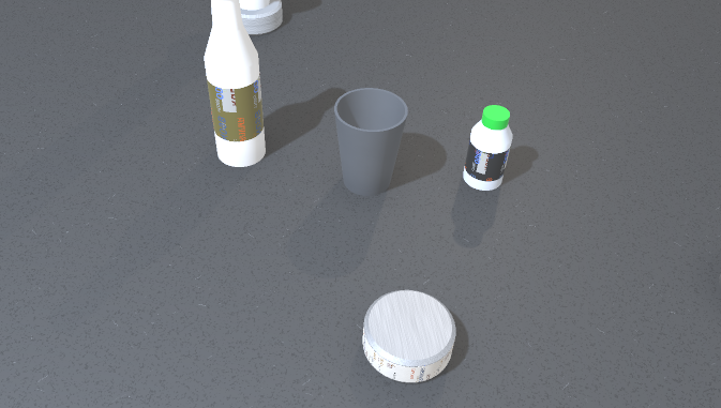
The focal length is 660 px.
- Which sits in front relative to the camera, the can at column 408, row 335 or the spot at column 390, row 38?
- The can at column 408, row 335.
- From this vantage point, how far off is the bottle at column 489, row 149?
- 756mm.
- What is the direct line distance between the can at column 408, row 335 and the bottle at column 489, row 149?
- 257mm.
